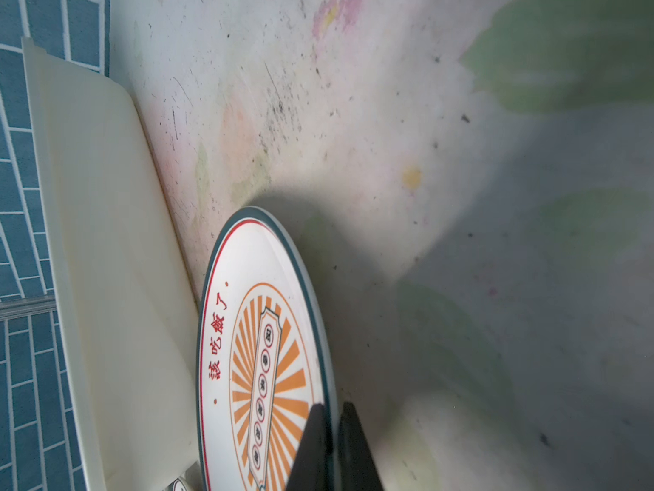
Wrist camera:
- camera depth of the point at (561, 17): 6.5 cm.
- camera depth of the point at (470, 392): 8.7 cm.
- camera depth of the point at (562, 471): 7.1 cm.
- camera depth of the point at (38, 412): 66.0 cm.
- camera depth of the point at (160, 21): 26.1 cm.
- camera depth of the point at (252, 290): 16.8 cm.
